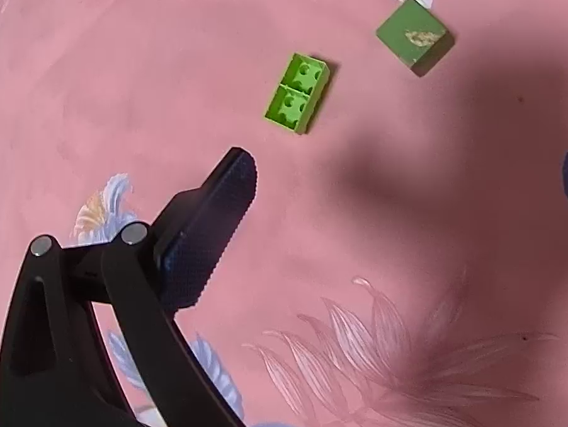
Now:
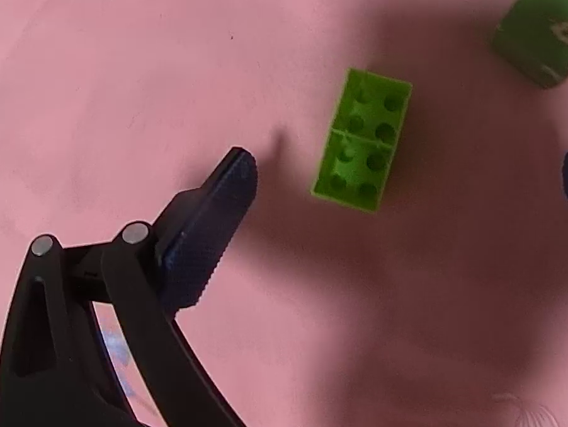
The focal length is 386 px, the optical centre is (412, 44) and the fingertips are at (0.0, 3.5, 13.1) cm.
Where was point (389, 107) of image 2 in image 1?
[315, 77]
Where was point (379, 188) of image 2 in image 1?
[301, 121]
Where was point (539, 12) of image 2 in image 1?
[400, 25]
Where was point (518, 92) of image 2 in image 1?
[400, 78]
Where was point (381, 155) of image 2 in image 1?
[306, 103]
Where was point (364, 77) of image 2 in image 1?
[304, 59]
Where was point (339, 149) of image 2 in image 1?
[285, 98]
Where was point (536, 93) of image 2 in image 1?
[413, 79]
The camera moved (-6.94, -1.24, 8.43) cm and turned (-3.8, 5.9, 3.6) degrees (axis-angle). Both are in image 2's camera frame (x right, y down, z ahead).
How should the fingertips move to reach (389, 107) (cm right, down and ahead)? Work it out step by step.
Same point in image 1: (315, 77)
Lens distortion: small
Corrected for the turn = (315, 77) rotated by (3.8, -5.9, -3.6) degrees = (274, 59)
Disparity in x = 274 - 389 = -115 px
Pixels from centre = 274 - 412 = -138 px
Depth = (focal length * move right - pixels from centre * move ahead) / disparity = (386 * (-6.94) - (-138) * 8.43) / (-115) = (-2678.84 - (-1163.34)) / (-115) = -1515.5 / (-115) = 13.2 cm
Right of the camera = (x - centre x) * depth / focal length = (389 - 412) * 13.2 / 386 = -0.8 cm
Down from the camera = (y - centre y) * depth / focal length = (107 - 44) * 13.2 / 386 = 2.2 cm
From the fingertips = (right, down, depth) - fingertips = (-0.8, 2.2, 13.2) - (0.0, 3.5, 13.1) = (-0.8, -1.3, 0.1) cm
Is that point where the fingertips would close? maybe
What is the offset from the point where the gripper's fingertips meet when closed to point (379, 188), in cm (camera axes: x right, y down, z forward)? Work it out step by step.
Same point in image 1: (301, 121)
Lens distortion: small
Corrected for the turn = (301, 121) rotated by (3.8, -5.9, -3.6) degrees = (263, 105)
Disparity in x = 263 - 379 = -116 px
Pixels from centre = 263 - 412 = -149 px
Depth = (focal length * move right - pixels from centre * move ahead) / disparity = (386 * (-6.94) - (-149) * 8.43) / (-116) = (-2678.84 - (-1256.07)) / (-116) = -1422.77 / (-116) = 12.3 cm
Right of the camera ≈ -1.1 cm
Down from the camera ≈ 4.8 cm
From the fingertips = (right, down, depth) - fingertips = (-1.1, 4.8, 12.3) - (0.0, 3.5, 13.1) = (-1.1, 1.3, -0.8) cm
Is that point where the fingertips would close? maybe
